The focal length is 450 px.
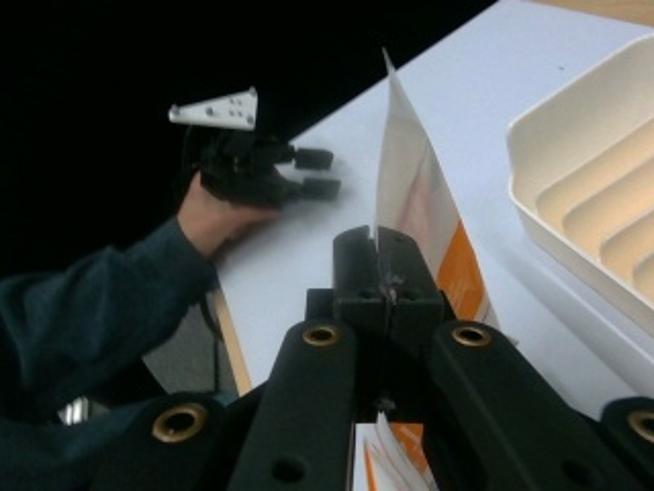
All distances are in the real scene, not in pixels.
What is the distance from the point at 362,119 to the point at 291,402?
20.62 inches

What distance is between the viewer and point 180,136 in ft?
3.97

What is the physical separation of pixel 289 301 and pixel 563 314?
0.23 metres

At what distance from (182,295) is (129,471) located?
0.46 meters

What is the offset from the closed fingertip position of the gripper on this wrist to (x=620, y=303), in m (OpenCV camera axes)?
(0.172, 0.029, 0.159)

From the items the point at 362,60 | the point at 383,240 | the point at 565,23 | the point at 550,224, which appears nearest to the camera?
the point at 383,240

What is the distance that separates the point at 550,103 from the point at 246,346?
31.5cm

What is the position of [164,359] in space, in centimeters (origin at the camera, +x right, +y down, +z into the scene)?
(-47.5, 33.2, 129.6)

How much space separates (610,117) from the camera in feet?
1.09

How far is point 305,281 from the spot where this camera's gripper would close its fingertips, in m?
0.32

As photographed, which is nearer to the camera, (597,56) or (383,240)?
(383,240)

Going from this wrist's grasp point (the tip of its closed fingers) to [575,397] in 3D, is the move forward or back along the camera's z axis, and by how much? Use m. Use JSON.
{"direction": "forward", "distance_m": 0.153}

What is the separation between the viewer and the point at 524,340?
0.30 metres

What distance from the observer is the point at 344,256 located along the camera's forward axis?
9.9 cm

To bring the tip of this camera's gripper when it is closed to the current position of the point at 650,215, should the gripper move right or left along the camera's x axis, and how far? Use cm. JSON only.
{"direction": "right", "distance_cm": 18.2}

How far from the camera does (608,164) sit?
0.31 meters

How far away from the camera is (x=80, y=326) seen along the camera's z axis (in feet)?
1.50

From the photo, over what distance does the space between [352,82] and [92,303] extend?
3.419ft

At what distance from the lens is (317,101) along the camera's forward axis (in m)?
1.29

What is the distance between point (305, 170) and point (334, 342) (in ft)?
1.56

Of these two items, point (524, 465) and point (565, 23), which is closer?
point (524, 465)

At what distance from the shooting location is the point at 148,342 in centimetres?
49.0

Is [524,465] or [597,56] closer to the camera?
[524,465]

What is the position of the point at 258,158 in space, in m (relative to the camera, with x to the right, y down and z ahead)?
(-0.070, -0.089, 0.454)

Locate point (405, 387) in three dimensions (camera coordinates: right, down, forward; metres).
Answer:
(0.015, 0.027, 0.084)

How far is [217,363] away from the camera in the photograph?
3.934 ft

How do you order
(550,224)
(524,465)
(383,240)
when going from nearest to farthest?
(524,465), (383,240), (550,224)
